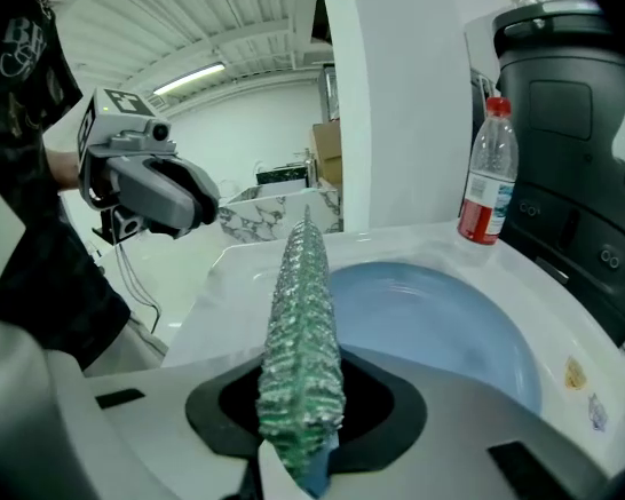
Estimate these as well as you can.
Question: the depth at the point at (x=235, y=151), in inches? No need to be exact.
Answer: 125in

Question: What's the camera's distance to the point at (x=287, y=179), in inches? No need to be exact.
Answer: 53in

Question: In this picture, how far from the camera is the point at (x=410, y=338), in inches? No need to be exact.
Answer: 6in

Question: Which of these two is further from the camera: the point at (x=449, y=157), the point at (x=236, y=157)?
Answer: the point at (x=236, y=157)

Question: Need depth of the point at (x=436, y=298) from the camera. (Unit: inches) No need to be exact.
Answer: 7in

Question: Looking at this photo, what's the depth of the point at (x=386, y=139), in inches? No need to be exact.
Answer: 10in

